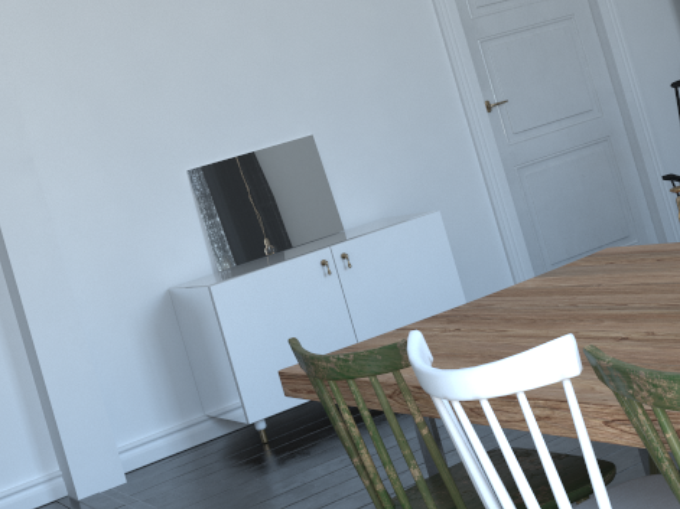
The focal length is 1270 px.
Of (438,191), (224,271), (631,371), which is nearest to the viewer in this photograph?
(631,371)

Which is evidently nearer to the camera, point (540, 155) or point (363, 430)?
point (363, 430)

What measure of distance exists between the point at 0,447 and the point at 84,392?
1.45 feet

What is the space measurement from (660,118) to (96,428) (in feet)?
12.2

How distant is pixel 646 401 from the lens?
1.68 meters

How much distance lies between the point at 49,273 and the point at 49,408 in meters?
0.58

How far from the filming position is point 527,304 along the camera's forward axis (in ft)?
9.71

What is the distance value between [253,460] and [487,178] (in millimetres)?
2180

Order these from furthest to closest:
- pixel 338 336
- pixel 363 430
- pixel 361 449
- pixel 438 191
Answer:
pixel 438 191
pixel 338 336
pixel 363 430
pixel 361 449

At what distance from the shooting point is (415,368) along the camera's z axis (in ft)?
6.88

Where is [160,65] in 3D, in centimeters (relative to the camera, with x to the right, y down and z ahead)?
(-85, -90, 598)

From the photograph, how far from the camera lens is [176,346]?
5.97 meters

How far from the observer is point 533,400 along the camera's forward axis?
6.84 ft

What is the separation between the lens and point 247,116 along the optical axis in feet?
20.3

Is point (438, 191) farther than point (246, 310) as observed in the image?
Yes

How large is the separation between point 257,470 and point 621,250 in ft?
7.58

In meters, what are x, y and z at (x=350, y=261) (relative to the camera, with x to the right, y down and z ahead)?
(0.04, 0.03, 5.76)

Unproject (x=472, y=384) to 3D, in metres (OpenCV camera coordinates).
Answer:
(0.20, 0.19, 1.95)

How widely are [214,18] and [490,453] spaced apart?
3744 mm

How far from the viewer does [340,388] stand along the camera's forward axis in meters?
2.72

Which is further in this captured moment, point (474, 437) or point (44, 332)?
point (44, 332)

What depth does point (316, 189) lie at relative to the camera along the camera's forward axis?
629cm

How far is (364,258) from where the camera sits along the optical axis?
19.0ft
